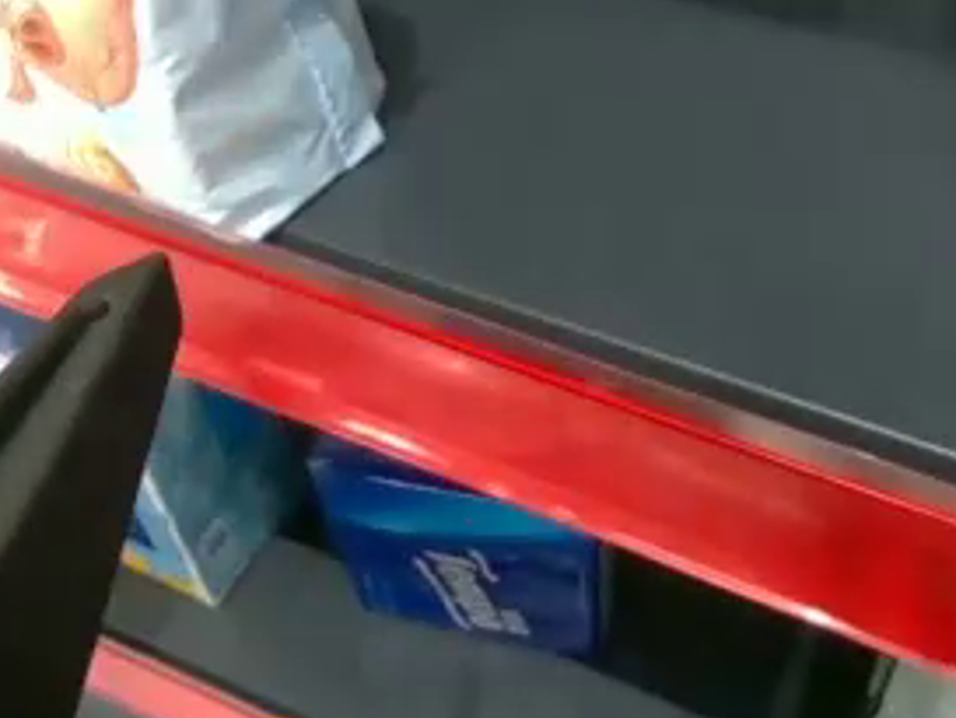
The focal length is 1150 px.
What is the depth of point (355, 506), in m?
0.58
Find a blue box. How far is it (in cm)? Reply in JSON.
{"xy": [463, 562], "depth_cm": 59.4}
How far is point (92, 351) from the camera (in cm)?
10.6
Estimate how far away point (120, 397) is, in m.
0.11
